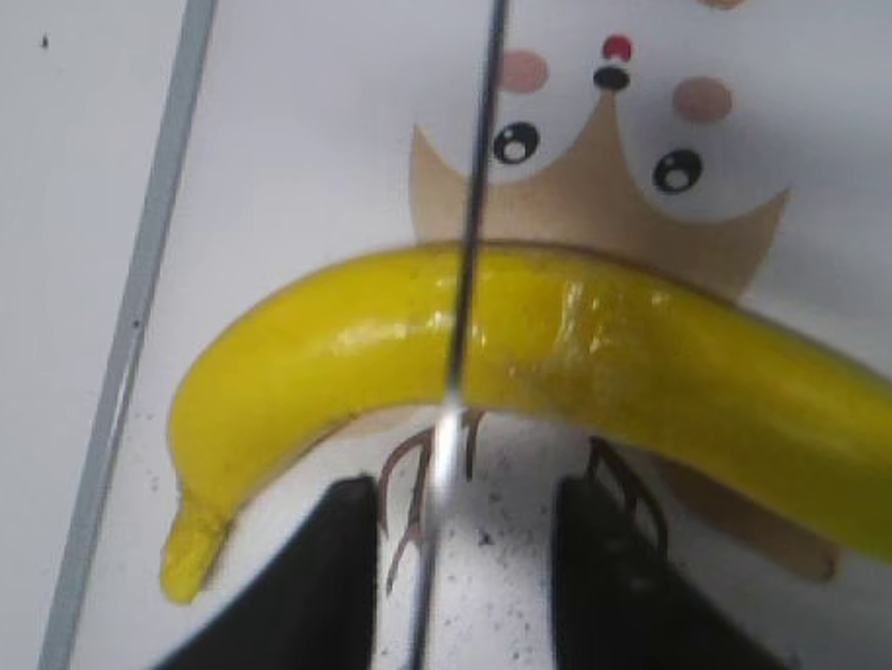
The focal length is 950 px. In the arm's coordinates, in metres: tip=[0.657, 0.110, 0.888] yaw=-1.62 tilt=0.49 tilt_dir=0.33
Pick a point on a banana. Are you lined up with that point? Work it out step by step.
Banana: at (598, 368)
Going straight down, the gripper lands at: (545, 480)
Gap right in the picture ≈ 0.014 m
Gap up in the picture ≈ 0.026 m
Picture right, in the arm's axes = (cos(yaw), sin(yaw)) = (cos(-1.62), sin(-1.62)) = (-0.049, -0.999)
Picture up, in the arm's axes = (-sin(yaw), cos(yaw)) = (0.999, -0.049)
Move = gap right * picture right + gap up * picture up = 0.014 * (-0.049, -0.999) + 0.026 * (0.999, -0.049) = (0.025, -0.015) m
Target = tip + move = (0.657, 0.110) + (0.025, -0.015) = (0.682, 0.095) m
Distance to move = sqrt(0.025^2 + (-0.015)^2) = 0.029 m
Lined up (within 0.02 m)? 0.029 >= 0.02, so no
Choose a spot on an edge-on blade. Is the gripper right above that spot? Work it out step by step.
Edge-on blade: at (492, 92)
Going straight down, the gripper lands at: (545, 480)
Gap right in the picture ≈ -0.012 m
Gap up in the picture ≈ 0.092 m
Picture right, in the arm's axes = (cos(yaw), sin(yaw)) = (cos(-1.62), sin(-1.62)) = (-0.049, -0.999)
Picture up, in the arm's axes = (-sin(yaw), cos(yaw)) = (0.999, -0.049)
Move = gap right * picture right + gap up * picture up = -0.012 * (-0.049, -0.999) + 0.092 * (0.999, -0.049) = (0.092, 0.007) m
Target = tip + move = (0.657, 0.110) + (0.092, 0.007) = (0.749, 0.117) m
Distance to move = sqrt(0.092^2 + 0.007^2) = 0.092 m
Lined up (within 0.02 m)? 0.092 >= 0.02, so no
